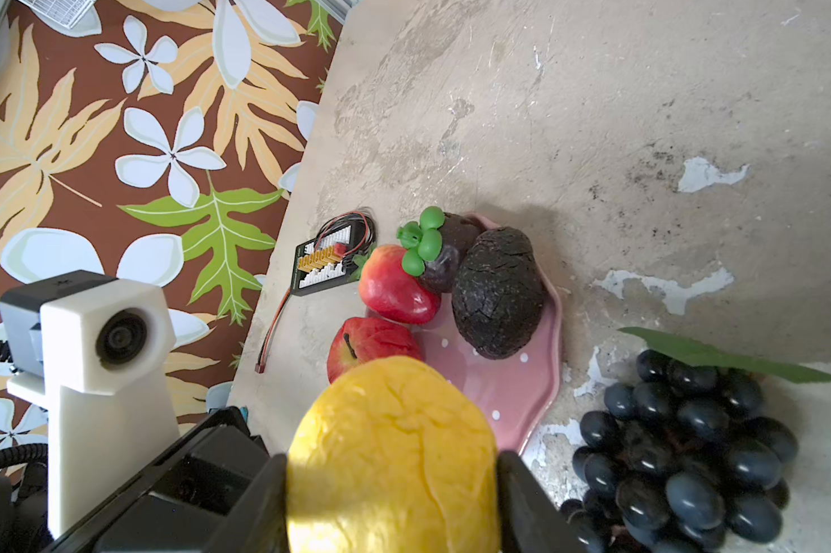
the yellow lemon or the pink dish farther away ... the pink dish
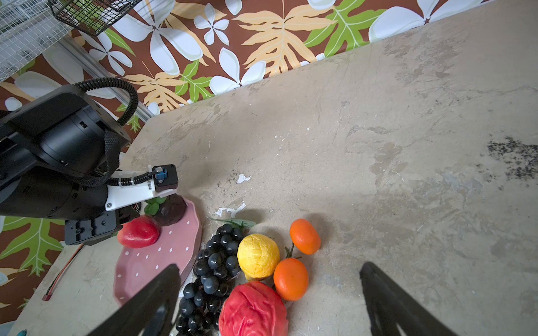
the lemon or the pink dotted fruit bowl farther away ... the pink dotted fruit bowl
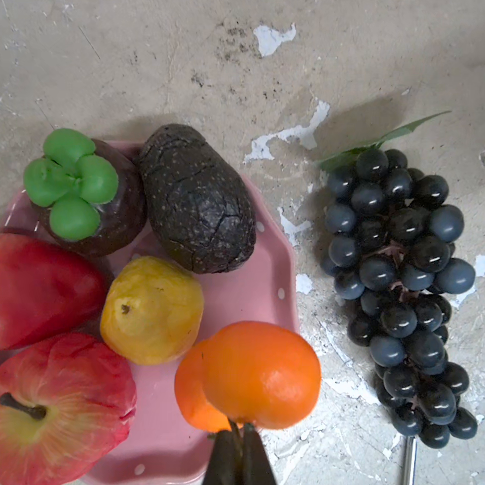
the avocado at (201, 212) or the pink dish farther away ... the pink dish
